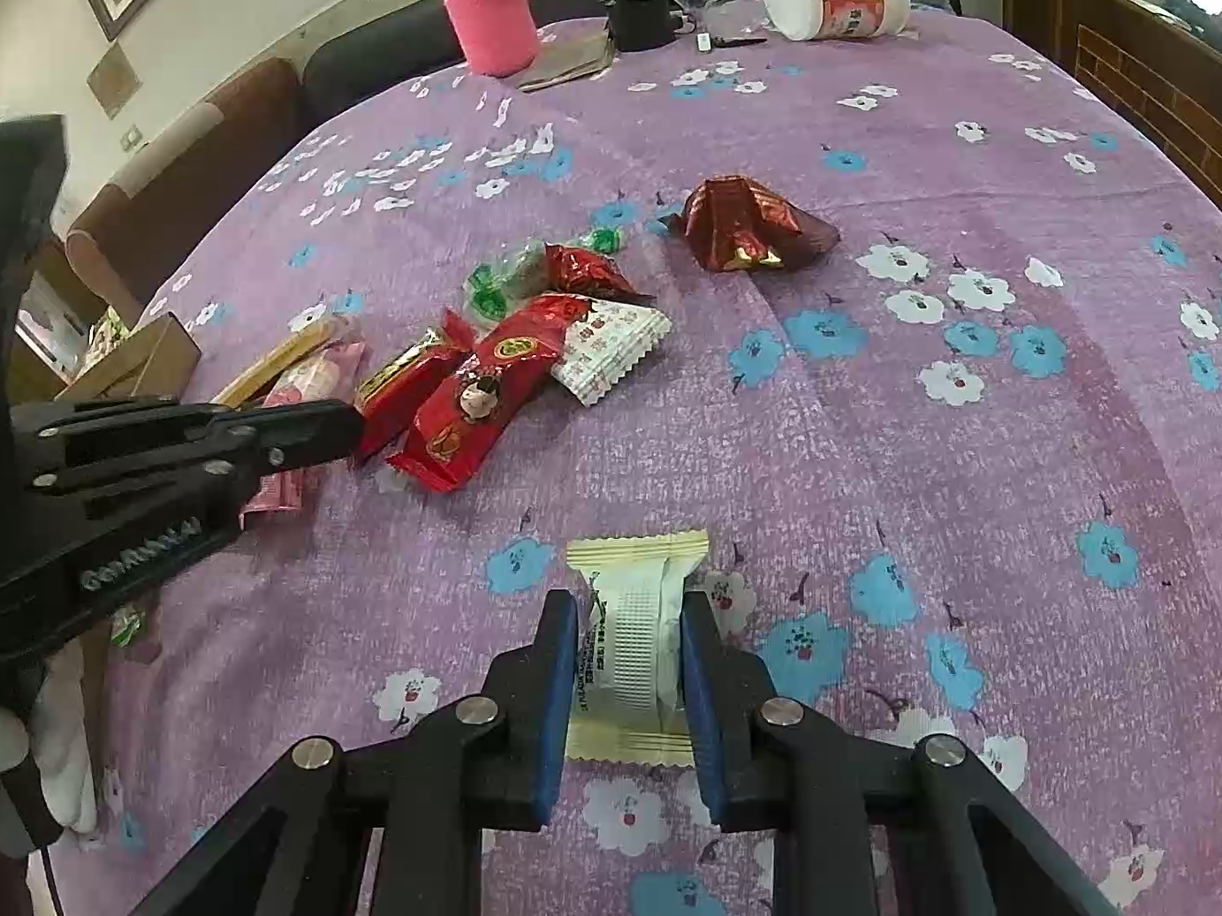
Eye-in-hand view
Any idea how wide the red snack packet near <474, 404> is (cm)? Leave out the unit.
Answer: 2.3
How far is the red snack packet near <474, 404> from where the picture was taken (cm)? Leave out the unit.
Answer: 16.1
